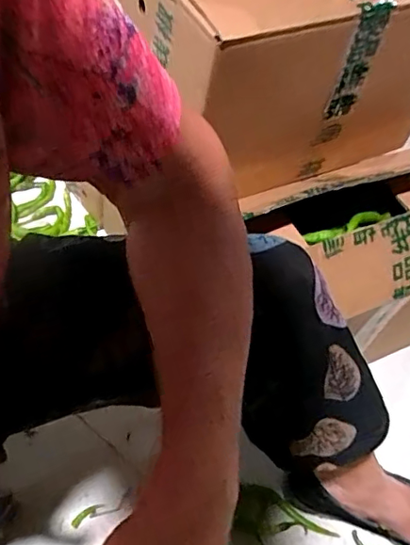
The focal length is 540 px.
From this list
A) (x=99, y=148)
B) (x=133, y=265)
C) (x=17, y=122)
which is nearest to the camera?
(x=17, y=122)

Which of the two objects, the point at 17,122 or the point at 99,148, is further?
the point at 99,148

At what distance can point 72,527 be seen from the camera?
25.73 inches

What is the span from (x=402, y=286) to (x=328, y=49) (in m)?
0.27

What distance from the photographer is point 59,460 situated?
0.71 m

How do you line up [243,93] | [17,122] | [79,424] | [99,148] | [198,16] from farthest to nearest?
[79,424], [243,93], [198,16], [99,148], [17,122]

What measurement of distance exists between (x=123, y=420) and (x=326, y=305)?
1.423 feet

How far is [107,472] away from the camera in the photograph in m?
0.70

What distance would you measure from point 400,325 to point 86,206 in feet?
1.75

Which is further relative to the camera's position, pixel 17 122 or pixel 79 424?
pixel 79 424

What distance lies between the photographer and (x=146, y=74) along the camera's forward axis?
31.2 centimetres

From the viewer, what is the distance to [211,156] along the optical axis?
1.147 feet

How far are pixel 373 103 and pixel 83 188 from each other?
0.47 meters

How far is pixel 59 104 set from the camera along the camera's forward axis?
0.932ft

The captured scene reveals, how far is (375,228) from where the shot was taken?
0.60m

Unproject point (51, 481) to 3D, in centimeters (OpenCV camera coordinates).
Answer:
(-20.0, 27.2, 69.0)

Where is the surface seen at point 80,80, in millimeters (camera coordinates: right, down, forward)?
(-67, -103, 283)

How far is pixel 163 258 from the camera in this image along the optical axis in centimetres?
32.9

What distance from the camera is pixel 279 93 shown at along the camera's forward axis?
615 mm

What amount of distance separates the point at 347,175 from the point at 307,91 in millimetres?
152

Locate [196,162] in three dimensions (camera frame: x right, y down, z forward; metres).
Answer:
(-0.006, -0.070, 0.342)

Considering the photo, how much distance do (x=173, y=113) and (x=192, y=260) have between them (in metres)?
0.09

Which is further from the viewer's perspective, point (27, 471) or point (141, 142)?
point (27, 471)
